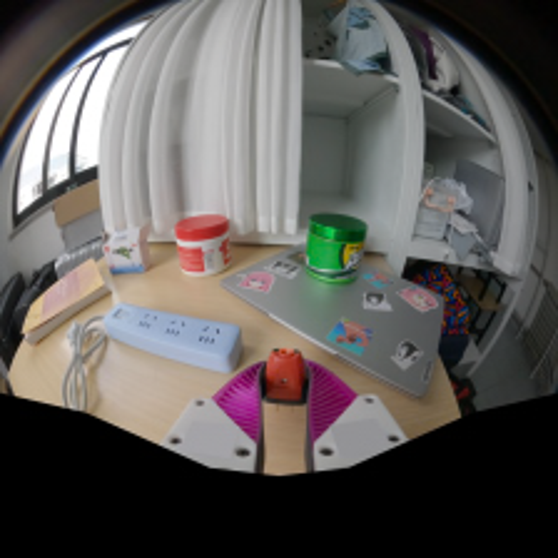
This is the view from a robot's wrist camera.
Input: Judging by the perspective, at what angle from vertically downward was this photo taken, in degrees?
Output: 59
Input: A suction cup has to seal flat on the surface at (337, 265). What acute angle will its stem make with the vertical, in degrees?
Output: 89
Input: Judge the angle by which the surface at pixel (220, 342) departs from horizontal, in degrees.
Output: 4
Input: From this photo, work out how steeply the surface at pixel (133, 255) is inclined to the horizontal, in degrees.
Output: 86
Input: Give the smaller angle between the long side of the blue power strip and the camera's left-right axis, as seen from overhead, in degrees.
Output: 7
